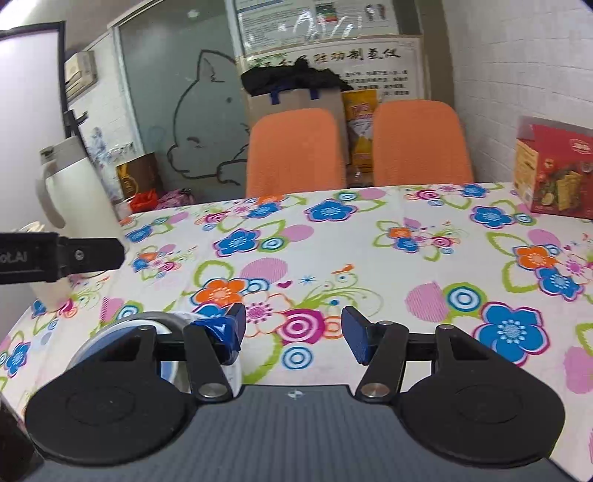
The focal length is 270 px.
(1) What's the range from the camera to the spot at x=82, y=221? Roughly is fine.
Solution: It's about 37 cm away.
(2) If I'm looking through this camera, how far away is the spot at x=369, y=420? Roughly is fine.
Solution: The depth is 5 cm.
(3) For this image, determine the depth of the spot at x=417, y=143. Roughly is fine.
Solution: 85 cm, roughly.
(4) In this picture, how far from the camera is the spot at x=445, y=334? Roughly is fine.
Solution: The depth is 8 cm.
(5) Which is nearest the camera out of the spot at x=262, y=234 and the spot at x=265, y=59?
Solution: The spot at x=262, y=234 is nearer.
